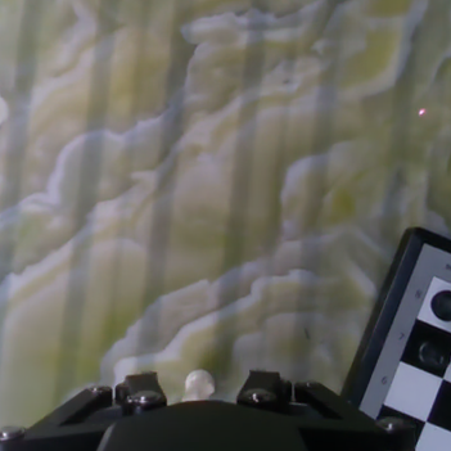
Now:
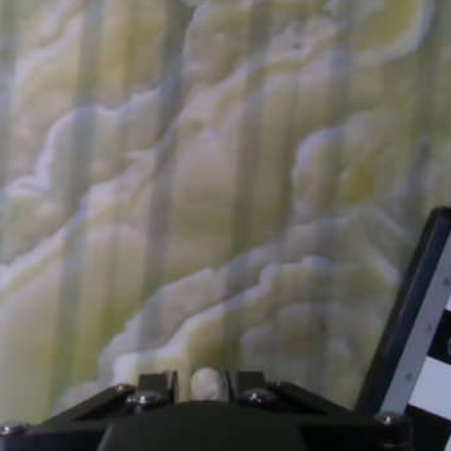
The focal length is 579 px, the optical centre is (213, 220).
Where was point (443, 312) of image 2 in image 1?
[415, 322]
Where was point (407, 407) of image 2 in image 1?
[383, 408]
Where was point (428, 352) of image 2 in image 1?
[401, 358]
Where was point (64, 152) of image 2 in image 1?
[74, 171]
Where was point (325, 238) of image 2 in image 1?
[310, 254]
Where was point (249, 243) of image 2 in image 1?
[242, 257]
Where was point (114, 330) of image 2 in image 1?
[116, 336]
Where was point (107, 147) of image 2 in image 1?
[113, 167]
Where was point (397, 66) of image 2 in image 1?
[376, 101]
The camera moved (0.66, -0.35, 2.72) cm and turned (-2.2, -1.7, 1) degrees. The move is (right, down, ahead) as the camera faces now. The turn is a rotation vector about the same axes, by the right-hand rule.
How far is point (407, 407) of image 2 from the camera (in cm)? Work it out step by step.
Same point in image 1: (383, 408)
Lens distortion: small
With the camera's turn undone = (383, 408) rotated by (2.2, 1.7, -1) degrees = (403, 382)
Shift in y = 382 - 407 = -25 px
Pixels from centre = 382 - 220 = 162 px
Depth = (focal length × move down - pixels from centre × move ahead) / shift = (579 × (-0.35) - 162 × 2.72) / (-25) = (-202.65 - 440.64) / (-25) = -643.29 / (-25) = 25.7 cm
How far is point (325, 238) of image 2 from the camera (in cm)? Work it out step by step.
Same point in image 1: (310, 254)
Lens distortion: small
With the camera's turn undone = (310, 254) rotated by (2.2, 1.7, -1) degrees = (328, 230)
Shift in y = 230 - 238 = -8 px, too small to triangulate
Depth ≈ 27.5 cm
